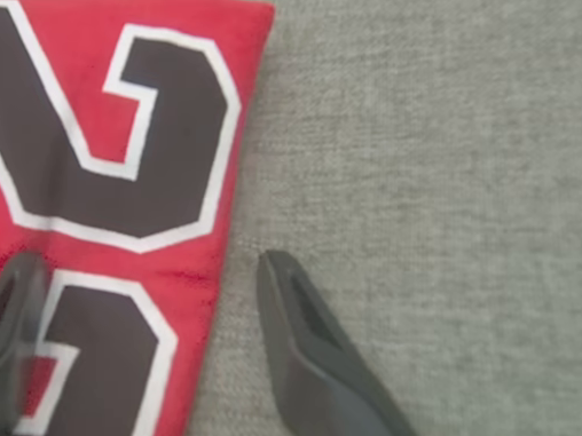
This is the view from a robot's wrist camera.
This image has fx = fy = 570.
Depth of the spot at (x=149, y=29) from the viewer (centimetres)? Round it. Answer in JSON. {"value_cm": 10}
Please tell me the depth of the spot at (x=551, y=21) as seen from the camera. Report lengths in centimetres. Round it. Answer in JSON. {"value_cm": 11}
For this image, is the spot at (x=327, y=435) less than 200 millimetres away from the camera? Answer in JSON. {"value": true}
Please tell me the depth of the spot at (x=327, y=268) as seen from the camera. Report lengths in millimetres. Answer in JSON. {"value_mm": 94}
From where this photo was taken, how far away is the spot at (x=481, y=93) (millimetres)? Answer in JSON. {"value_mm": 106}
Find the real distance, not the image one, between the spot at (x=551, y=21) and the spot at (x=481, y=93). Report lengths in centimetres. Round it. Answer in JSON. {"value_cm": 2}
